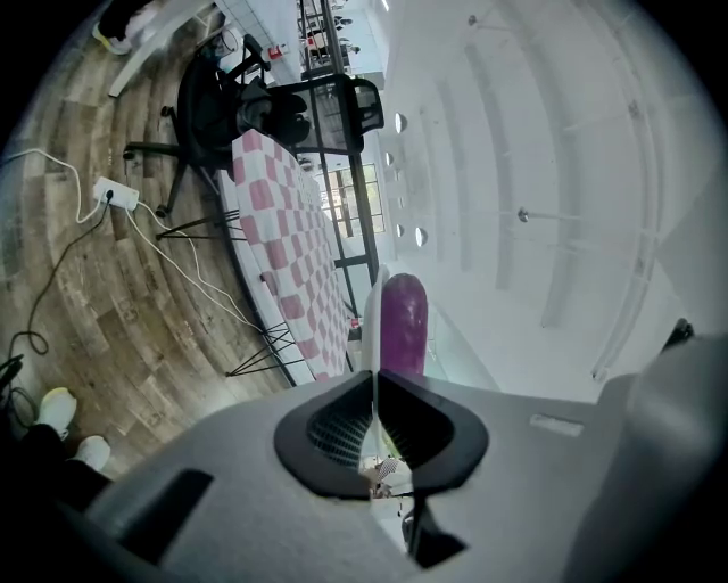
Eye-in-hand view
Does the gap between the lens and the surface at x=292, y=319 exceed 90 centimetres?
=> Nope.
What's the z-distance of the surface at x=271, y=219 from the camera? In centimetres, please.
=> Roughly 45.6 centimetres.
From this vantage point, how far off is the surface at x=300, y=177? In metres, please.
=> Roughly 0.700 metres.
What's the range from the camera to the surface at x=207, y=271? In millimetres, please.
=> Roughly 894 millimetres.
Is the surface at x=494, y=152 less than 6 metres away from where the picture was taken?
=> Yep.
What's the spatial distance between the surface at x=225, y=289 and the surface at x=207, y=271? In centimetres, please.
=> Roughly 18.9 centimetres.
